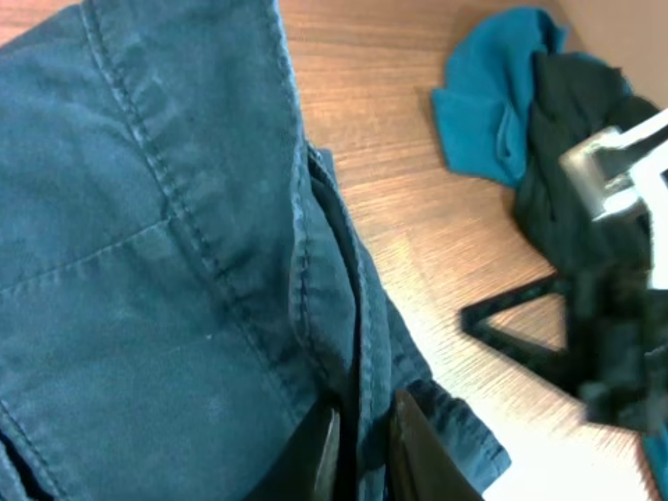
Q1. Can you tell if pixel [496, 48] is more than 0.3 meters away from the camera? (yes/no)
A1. yes

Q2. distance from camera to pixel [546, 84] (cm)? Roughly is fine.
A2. roughly 45 centimeters

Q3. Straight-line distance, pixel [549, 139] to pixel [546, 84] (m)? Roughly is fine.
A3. roughly 0.08 meters

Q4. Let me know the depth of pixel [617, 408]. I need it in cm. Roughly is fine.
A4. roughly 17 centimeters

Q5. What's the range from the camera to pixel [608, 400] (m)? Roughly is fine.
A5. roughly 0.17 meters

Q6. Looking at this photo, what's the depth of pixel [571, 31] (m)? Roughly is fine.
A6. roughly 0.62 meters

